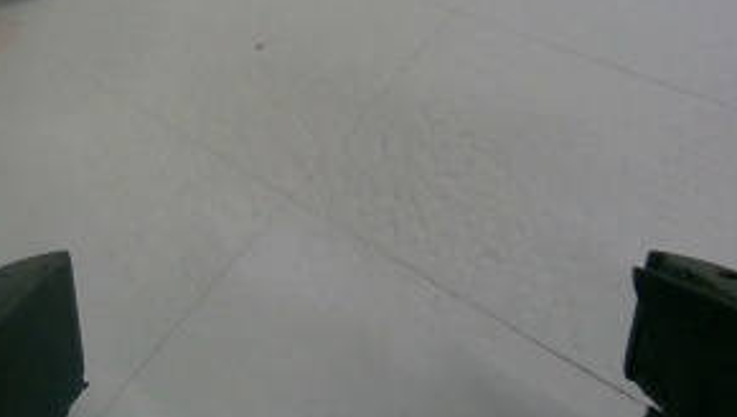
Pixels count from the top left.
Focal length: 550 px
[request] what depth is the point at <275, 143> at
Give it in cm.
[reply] Looks like 17.7 centimeters.
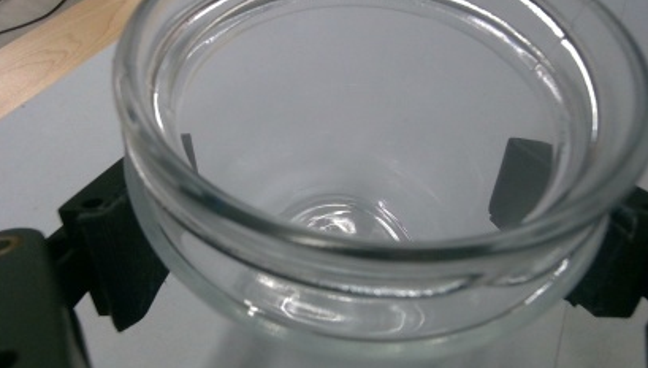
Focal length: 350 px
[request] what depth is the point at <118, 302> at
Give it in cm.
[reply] Looks like 7.2 centimeters.
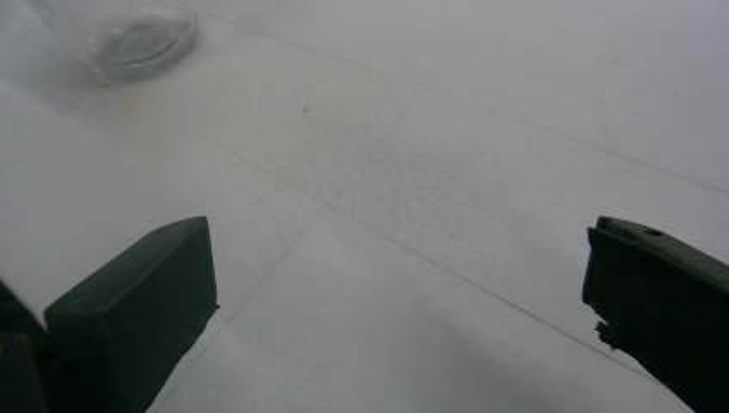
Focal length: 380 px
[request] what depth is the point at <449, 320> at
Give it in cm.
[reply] Looks like 14.2 centimeters.
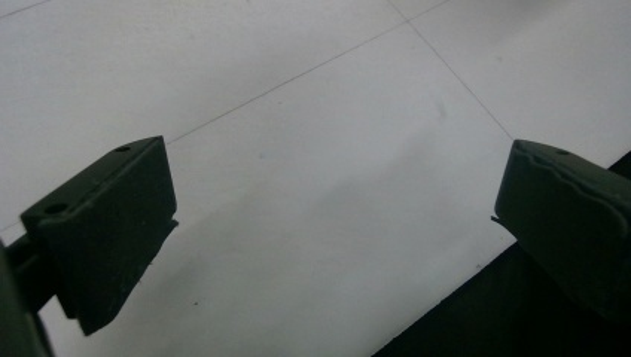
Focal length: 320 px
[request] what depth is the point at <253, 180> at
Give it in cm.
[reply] Looks like 12.6 centimeters.
